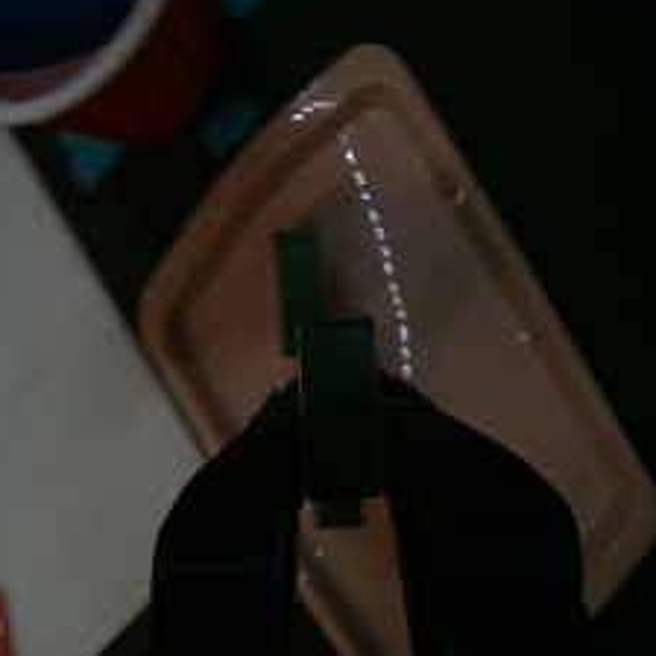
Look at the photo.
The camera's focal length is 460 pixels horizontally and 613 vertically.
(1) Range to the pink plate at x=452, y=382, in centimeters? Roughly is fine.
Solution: ~21cm.
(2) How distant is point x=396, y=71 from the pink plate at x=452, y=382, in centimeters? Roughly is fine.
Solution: ~11cm.
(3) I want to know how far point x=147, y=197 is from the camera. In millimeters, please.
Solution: ~213mm.
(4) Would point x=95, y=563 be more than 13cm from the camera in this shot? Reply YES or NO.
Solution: YES.
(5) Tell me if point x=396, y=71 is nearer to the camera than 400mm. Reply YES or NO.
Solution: YES.
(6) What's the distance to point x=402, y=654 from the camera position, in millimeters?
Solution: ~215mm.
